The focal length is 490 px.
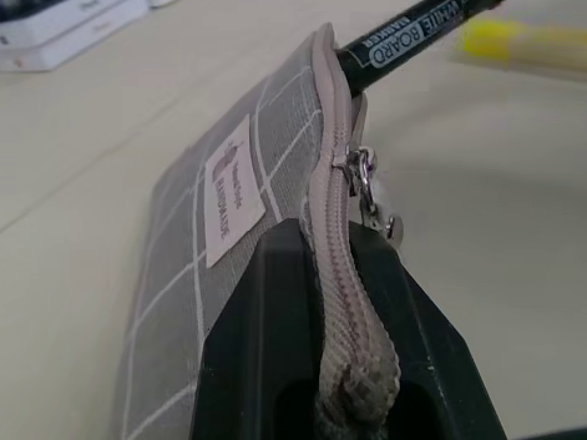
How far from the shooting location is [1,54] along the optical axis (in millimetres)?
491

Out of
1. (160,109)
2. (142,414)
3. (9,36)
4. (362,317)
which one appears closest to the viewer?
(362,317)

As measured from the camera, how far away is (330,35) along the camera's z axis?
0.164 m

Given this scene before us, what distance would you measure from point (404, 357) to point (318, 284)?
0.053 ft

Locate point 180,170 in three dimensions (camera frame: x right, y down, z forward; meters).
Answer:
(-0.053, -0.023, 0.225)

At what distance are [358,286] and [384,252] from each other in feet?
0.034

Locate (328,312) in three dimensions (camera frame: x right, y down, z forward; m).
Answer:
(0.005, 0.012, 0.067)

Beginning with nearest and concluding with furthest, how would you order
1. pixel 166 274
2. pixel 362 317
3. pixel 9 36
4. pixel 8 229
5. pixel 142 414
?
pixel 362 317 < pixel 142 414 < pixel 166 274 < pixel 8 229 < pixel 9 36

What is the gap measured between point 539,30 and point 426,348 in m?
0.283

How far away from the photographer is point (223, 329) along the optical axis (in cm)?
7.0

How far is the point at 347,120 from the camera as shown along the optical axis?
116 millimetres

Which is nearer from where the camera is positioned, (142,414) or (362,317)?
(362,317)

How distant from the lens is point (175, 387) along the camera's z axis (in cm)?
12.4

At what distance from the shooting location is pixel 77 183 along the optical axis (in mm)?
290

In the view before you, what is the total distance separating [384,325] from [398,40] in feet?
0.441

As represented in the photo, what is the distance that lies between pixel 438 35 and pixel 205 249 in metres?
0.116

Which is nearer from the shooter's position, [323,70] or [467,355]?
[467,355]

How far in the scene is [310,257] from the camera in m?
0.077

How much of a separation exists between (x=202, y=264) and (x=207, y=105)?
0.721 feet

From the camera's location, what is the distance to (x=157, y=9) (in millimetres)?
597

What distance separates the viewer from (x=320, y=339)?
0.214 feet

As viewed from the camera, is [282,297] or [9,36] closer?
[282,297]

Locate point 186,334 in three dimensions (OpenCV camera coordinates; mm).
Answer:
(-29, 31, 132)
